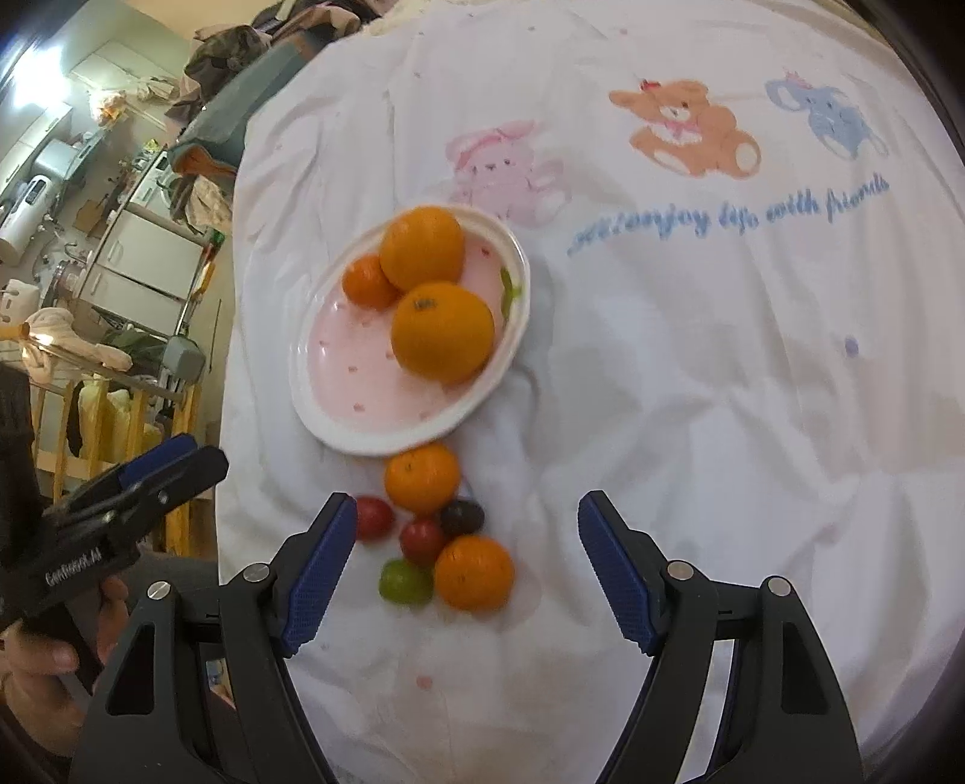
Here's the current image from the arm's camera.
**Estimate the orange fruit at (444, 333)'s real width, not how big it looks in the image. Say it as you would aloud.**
Two inches

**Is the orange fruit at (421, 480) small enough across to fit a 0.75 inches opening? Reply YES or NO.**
NO

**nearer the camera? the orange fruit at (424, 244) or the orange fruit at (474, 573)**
The orange fruit at (474, 573)

